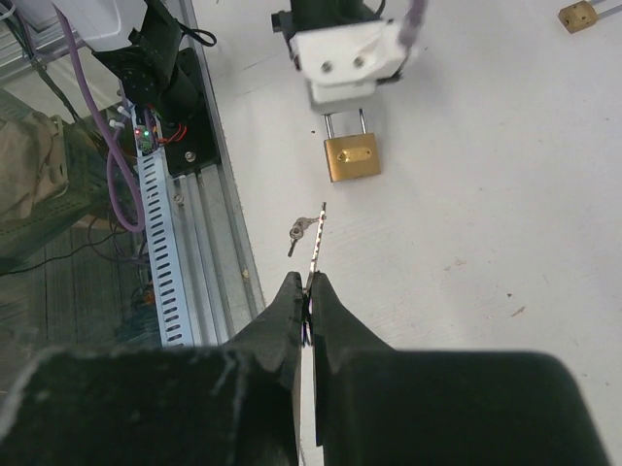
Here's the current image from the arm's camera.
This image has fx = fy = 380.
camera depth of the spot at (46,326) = 140.7 cm.
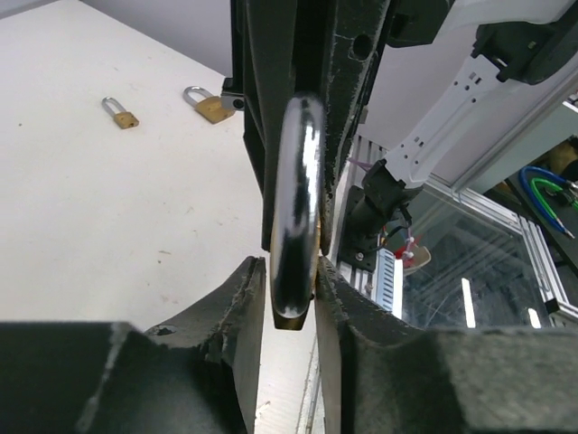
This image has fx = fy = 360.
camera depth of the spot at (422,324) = 58.1 cm.
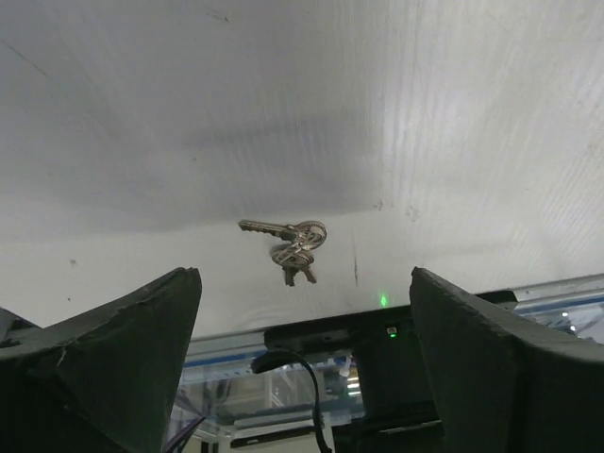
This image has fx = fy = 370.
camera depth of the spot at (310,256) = 20.3 cm.
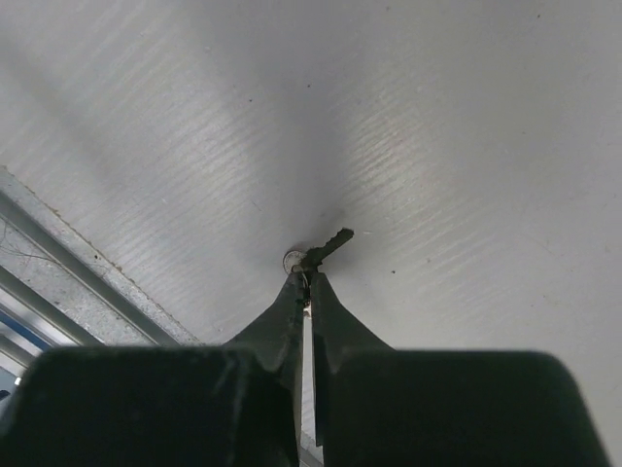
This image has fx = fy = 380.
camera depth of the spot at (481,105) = 12.5 cm.
